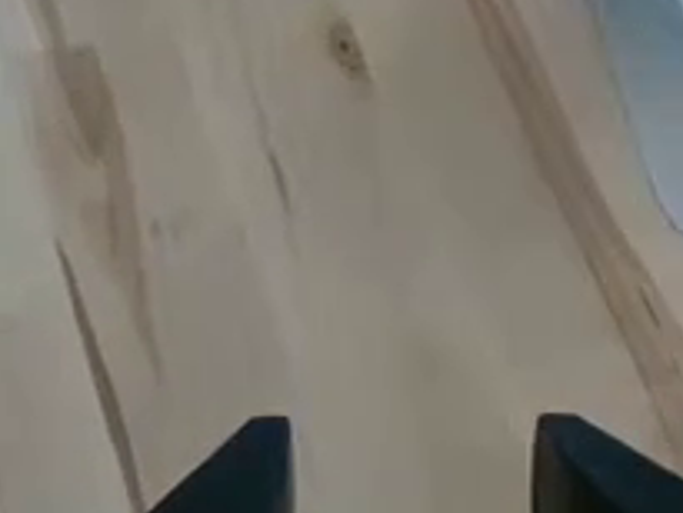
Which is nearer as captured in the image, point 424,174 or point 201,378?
point 201,378

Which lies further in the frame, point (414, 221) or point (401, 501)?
point (414, 221)

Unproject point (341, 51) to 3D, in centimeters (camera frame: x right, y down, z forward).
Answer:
(0.0, -5.3, 28.3)

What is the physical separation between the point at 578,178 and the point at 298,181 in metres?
0.071

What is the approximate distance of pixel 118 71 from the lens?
0.276 metres

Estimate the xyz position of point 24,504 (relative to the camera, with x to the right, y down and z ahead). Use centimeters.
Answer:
(-7.0, 5.5, 23.7)

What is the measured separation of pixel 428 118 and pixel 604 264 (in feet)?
0.189

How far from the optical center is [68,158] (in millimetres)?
266

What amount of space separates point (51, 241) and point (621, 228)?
0.459 feet

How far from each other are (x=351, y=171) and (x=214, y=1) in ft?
0.194

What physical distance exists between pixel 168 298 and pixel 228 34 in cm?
7.3

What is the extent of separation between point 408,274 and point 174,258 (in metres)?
0.056

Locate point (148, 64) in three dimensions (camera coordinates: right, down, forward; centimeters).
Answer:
(-4.9, -4.9, 27.7)

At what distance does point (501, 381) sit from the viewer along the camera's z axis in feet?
0.840

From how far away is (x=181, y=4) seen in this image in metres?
0.284

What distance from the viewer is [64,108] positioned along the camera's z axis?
271mm

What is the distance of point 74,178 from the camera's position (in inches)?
10.42

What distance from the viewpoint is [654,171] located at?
0.272 meters

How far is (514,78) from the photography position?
284mm

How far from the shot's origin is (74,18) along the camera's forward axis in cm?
28.0
